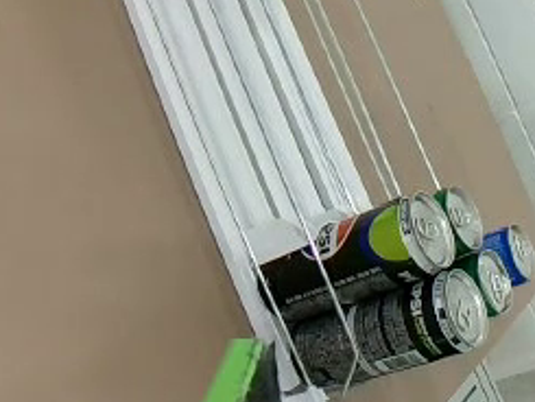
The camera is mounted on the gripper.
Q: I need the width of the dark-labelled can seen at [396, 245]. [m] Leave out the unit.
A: 0.054
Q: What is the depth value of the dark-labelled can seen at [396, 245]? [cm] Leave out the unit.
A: 49.2
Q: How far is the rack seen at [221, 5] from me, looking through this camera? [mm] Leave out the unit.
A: 671
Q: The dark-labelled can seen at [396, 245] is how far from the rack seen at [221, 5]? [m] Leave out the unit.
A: 0.289
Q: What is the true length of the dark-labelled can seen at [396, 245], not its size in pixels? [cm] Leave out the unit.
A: 13.6
